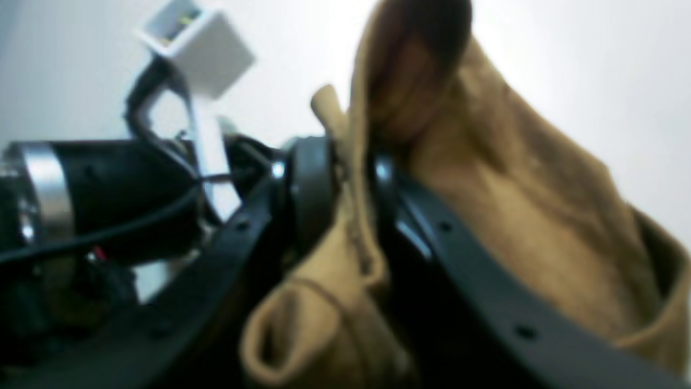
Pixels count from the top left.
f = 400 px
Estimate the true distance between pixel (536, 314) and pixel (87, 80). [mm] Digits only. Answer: 411
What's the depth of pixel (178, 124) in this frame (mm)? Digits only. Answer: 319
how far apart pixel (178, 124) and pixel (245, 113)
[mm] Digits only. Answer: 63
